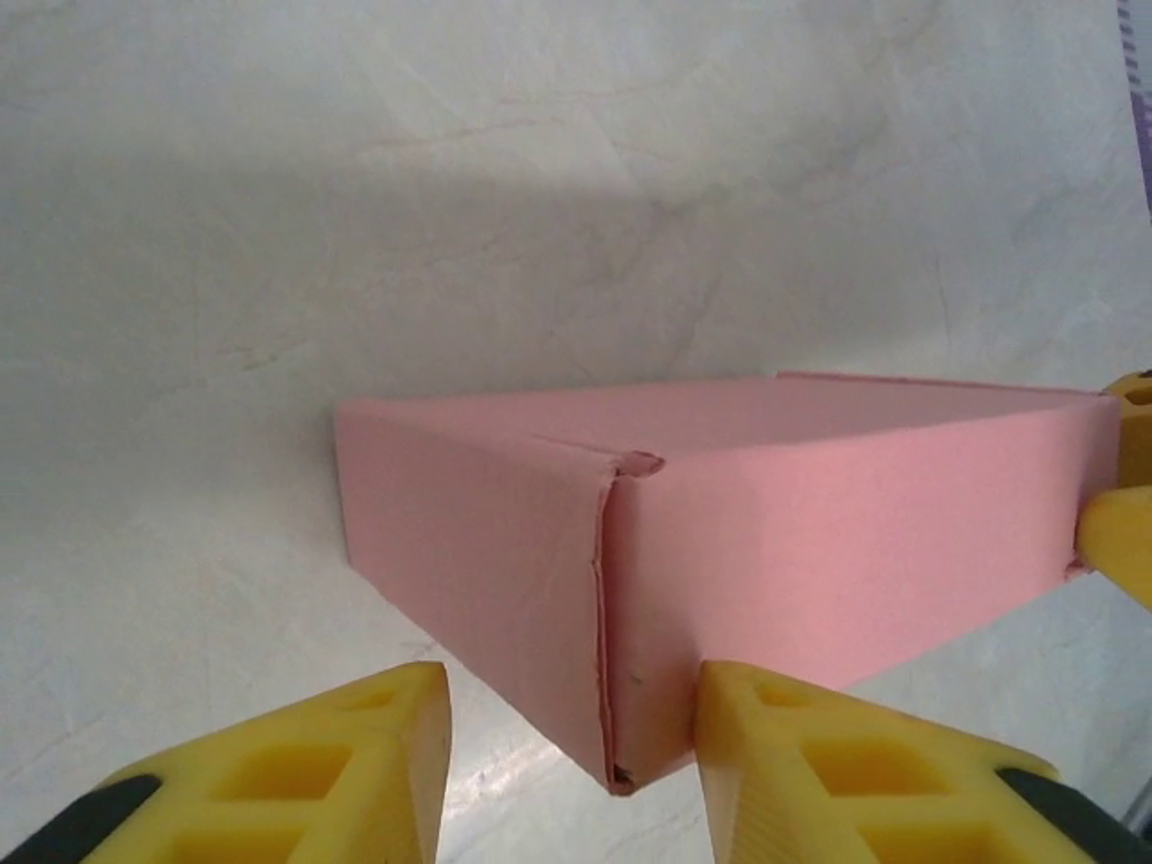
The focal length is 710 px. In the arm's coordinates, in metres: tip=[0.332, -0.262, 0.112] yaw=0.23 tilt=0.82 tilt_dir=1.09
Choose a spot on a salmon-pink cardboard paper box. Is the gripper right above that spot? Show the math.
Salmon-pink cardboard paper box: pixel (805, 526)
Going straight down, the gripper lands at: (571, 701)
Offset right in the image ≈ 0.029 m
Offset up in the image ≈ 0.023 m
Image right, in the arm's axes = (cos(yaw), sin(yaw)) = (cos(0.23), sin(0.23)) = (0.974, 0.228)
Image up, in the arm's axes = (-sin(yaw), cos(yaw)) = (-0.228, 0.974)
Move = offset right × image right + offset up × image up = 0.029 × (0.974, 0.228) + 0.023 × (-0.228, 0.974) = (0.023, 0.029) m
Target = tip + move = (0.332, -0.262) + (0.023, 0.029) = (0.355, -0.233) m
Length of the move = √(0.023² + 0.029²) = 0.037 m
Lined up (within 0.02 m)? 0.037 ≥ 0.02, so no
